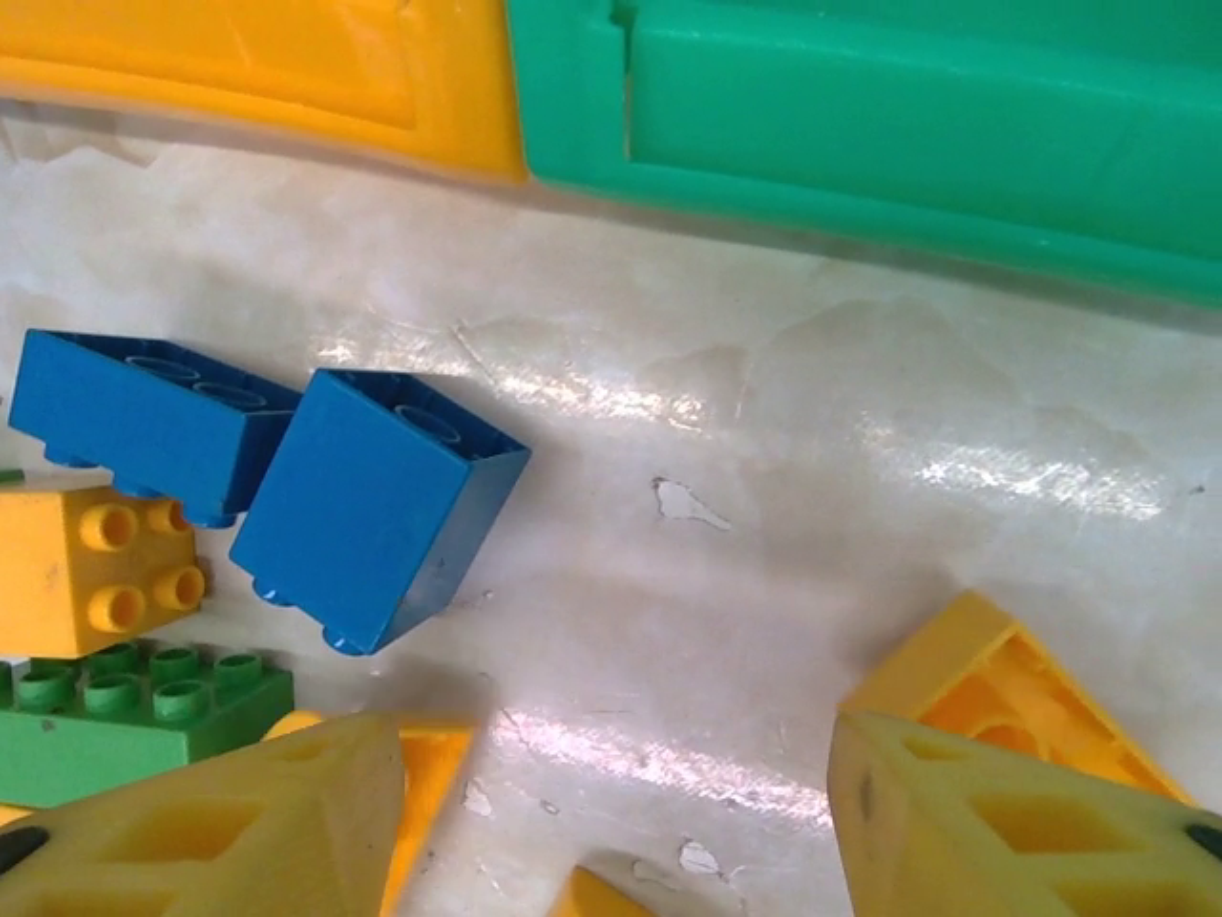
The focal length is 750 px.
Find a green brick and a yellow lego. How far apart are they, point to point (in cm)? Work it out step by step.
Green brick: at (125, 715), depth ≈ 14.2 cm
Yellow lego: at (100, 572), depth ≈ 14.3 cm
Gap across the image ≈ 2.8 cm
Depth gap = 14.3 - 14.2 = 0.1 cm
Distance = √(gap across the image² + depth gap²) = √(2.8² + 0.1²) = 2.8 cm
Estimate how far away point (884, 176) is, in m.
0.098
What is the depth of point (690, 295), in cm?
14.1
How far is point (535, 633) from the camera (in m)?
0.153
